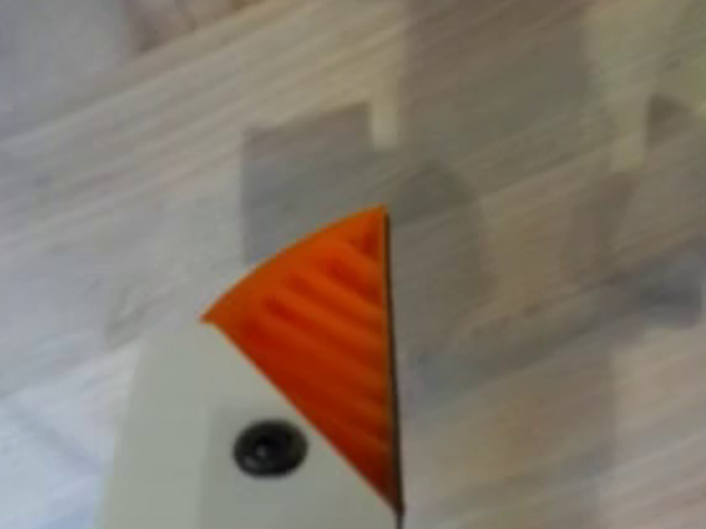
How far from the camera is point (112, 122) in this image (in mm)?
313

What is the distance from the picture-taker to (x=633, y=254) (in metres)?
0.325

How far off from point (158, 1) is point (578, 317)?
18.1 cm

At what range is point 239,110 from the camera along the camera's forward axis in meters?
0.314

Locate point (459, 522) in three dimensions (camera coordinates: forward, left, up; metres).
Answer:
(0.342, -0.040, -0.096)

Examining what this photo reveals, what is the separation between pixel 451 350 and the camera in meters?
0.330

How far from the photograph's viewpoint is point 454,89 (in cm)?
31.4

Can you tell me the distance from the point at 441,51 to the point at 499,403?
0.127 m

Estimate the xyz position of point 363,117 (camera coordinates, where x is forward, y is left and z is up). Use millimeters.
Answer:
(315, -4, 50)

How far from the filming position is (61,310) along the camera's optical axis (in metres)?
0.325

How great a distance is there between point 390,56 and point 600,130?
7.7cm

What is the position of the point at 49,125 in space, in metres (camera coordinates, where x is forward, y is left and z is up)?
(0.313, 0.101, 0.047)

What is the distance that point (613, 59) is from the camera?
313 mm

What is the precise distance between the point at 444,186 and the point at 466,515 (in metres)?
0.123

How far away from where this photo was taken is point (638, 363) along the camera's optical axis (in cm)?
33.3

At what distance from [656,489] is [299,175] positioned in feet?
0.578

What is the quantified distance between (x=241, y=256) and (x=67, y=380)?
76 millimetres

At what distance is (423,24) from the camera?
12.19 inches
